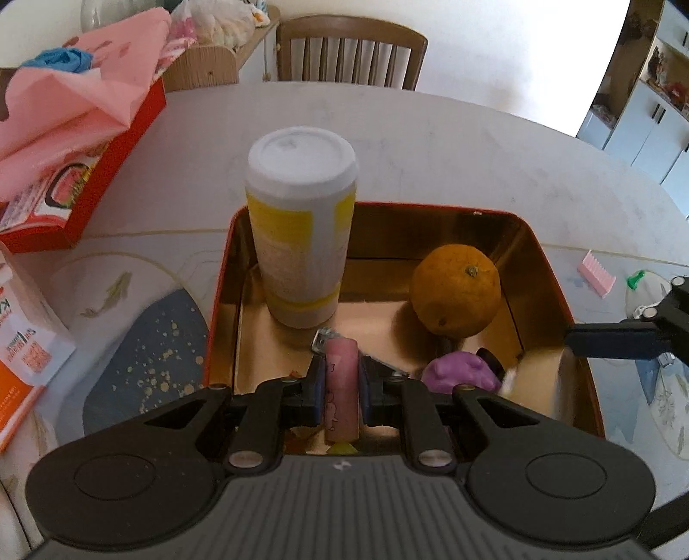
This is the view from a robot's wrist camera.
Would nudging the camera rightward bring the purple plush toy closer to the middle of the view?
yes

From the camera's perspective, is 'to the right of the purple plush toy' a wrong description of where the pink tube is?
yes

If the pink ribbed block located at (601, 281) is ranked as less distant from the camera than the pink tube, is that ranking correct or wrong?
wrong

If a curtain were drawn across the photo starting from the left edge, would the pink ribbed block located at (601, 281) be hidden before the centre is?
no

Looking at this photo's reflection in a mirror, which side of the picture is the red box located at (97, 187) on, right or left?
right

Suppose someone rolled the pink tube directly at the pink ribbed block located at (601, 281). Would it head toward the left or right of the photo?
right

